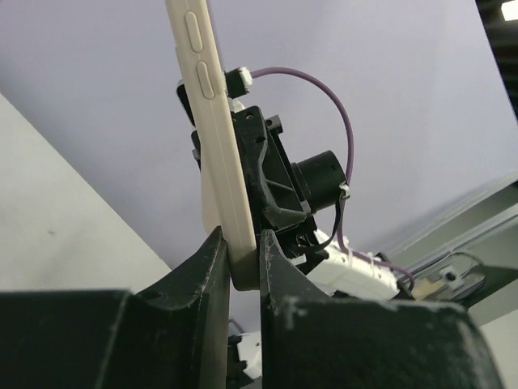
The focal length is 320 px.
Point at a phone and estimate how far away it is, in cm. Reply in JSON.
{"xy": [189, 15], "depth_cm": 9.1}
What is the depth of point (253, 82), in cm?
73.6
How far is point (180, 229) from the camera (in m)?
0.83
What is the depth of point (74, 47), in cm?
66.4
